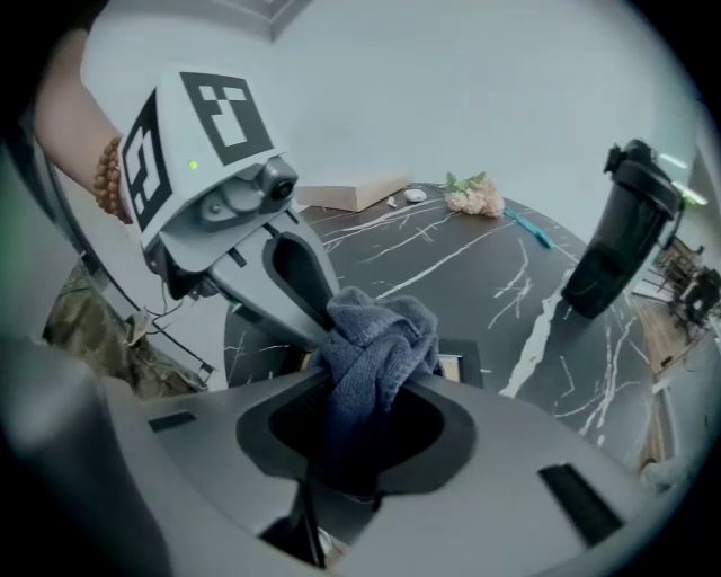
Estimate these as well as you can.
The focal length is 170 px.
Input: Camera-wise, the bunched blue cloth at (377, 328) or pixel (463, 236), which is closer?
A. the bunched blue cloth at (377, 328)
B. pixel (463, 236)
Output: A.
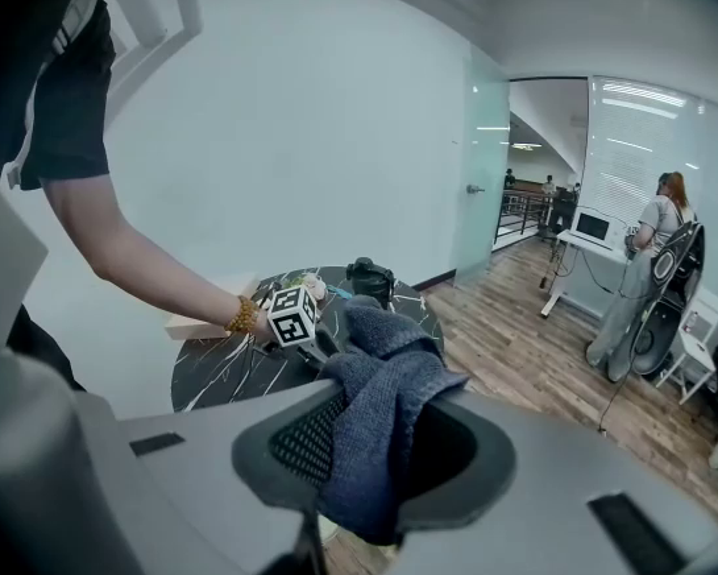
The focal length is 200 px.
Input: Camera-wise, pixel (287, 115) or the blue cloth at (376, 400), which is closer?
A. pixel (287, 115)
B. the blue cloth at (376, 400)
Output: B.
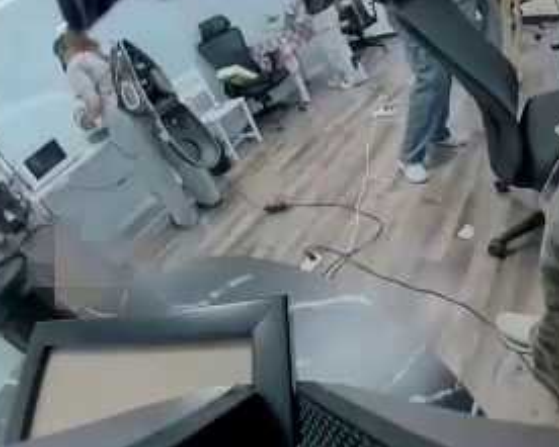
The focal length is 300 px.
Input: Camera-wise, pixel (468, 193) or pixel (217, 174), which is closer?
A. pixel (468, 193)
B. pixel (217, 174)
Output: A.
